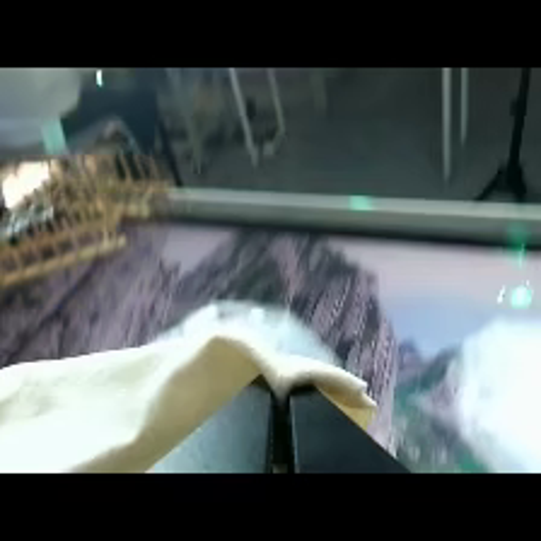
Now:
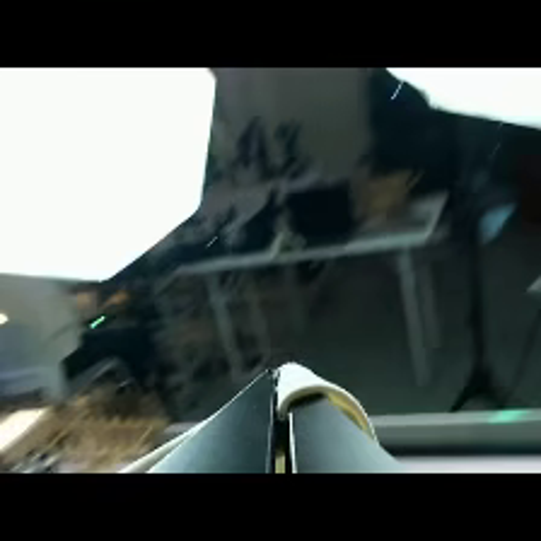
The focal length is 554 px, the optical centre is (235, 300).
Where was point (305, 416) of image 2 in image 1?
on the gripper
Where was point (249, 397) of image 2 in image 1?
on the gripper
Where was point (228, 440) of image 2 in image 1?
on the gripper
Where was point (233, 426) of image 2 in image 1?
on the gripper
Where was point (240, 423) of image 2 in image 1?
on the gripper
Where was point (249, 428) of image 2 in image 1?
on the gripper
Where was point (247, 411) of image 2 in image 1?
on the gripper
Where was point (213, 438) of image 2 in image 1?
on the gripper
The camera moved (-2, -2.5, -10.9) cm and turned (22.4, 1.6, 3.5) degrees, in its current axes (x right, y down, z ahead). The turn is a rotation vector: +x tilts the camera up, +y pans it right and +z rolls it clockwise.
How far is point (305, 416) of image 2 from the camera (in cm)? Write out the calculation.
In image 1: it moves with the camera, so can't triangulate
Estimated depth ≈ 13.0 cm
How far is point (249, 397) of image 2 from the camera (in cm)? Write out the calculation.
In image 1: it moves with the camera, so can't triangulate
Estimated depth ≈ 14.2 cm
